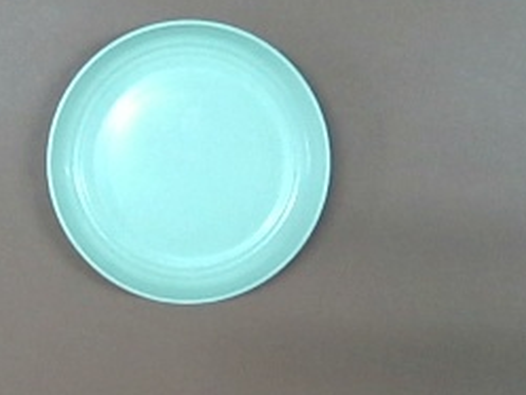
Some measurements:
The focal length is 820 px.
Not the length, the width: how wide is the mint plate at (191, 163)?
approx. 19.9 centimeters
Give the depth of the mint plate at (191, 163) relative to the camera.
approx. 59.6 centimeters
